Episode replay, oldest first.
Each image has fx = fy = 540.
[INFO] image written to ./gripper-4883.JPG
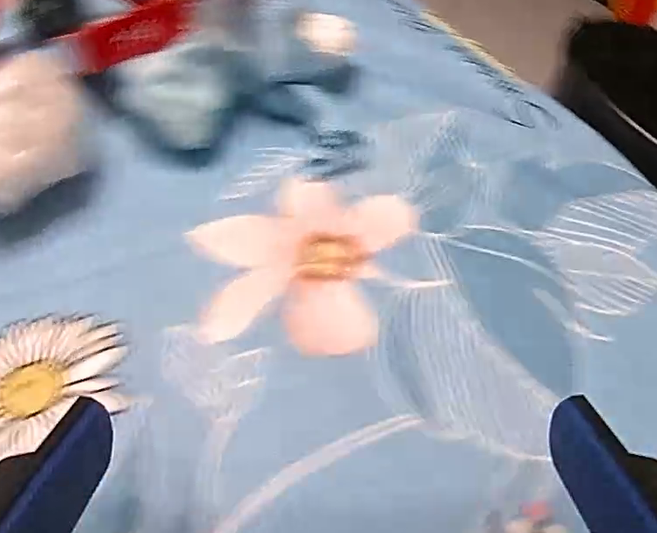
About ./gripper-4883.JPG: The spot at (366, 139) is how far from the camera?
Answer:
Roughly 10.3 inches
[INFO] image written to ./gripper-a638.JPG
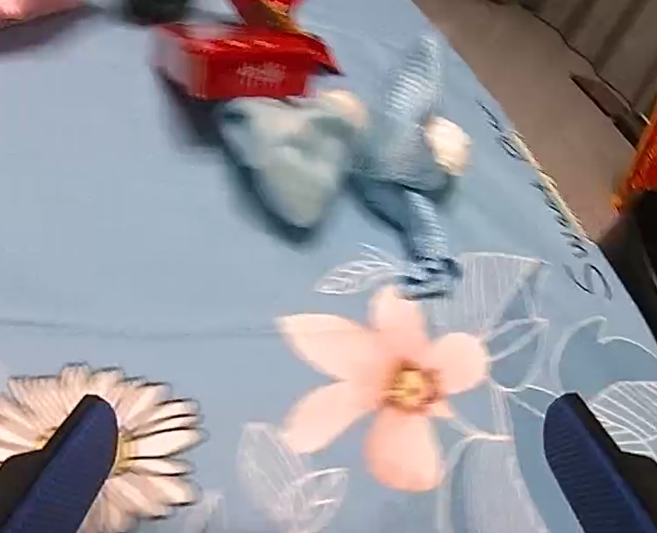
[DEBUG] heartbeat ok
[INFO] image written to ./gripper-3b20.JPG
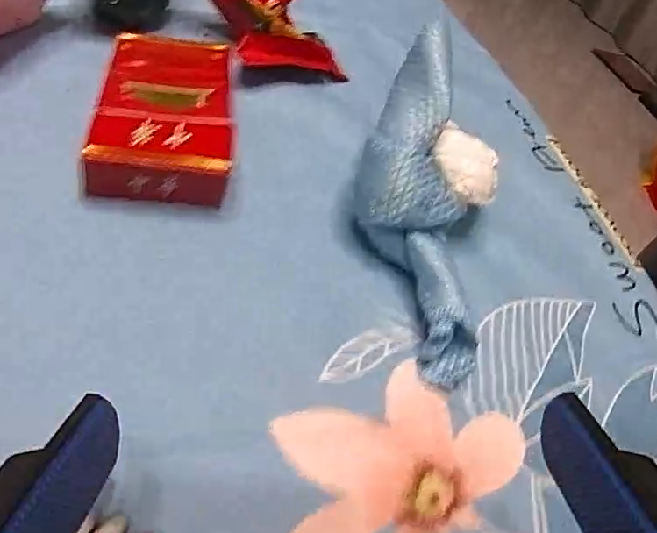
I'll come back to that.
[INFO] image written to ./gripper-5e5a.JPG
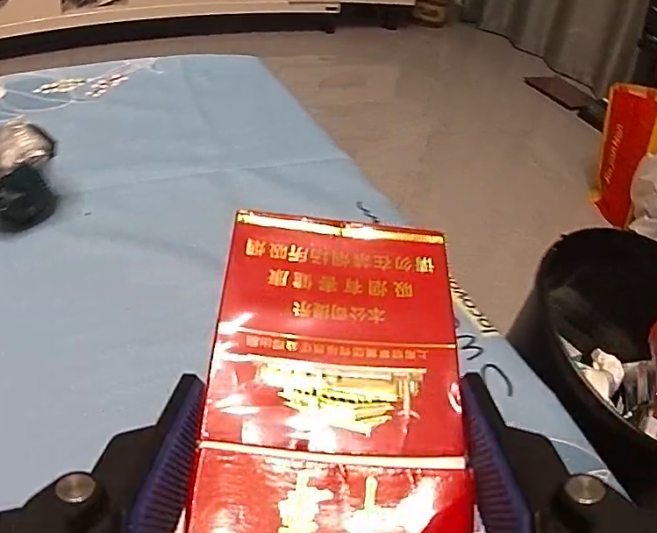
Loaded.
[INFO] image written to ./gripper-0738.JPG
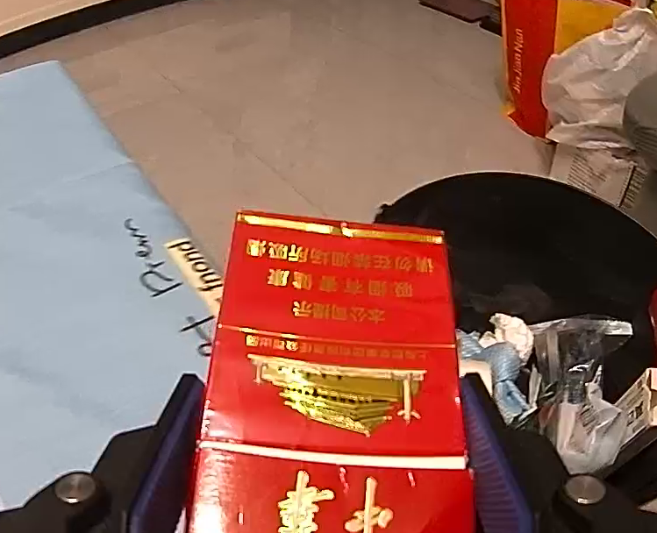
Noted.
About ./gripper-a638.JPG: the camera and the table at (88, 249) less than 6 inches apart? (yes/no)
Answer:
No
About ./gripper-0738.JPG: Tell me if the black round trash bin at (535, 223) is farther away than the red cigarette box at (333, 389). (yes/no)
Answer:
Yes
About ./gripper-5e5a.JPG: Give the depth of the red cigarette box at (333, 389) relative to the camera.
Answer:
Roughly 4.4 inches
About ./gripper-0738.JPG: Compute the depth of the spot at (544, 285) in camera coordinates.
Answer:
Roughly 14.6 inches
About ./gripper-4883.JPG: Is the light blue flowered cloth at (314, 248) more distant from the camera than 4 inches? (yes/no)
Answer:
Yes
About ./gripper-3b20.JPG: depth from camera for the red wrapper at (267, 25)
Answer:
Roughly 9.8 inches
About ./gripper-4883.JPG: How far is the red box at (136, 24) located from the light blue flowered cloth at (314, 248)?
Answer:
Roughly 6.3 inches
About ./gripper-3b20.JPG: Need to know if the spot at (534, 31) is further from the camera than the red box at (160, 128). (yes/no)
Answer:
Yes
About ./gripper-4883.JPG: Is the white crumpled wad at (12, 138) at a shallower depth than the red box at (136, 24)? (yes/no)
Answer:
Yes
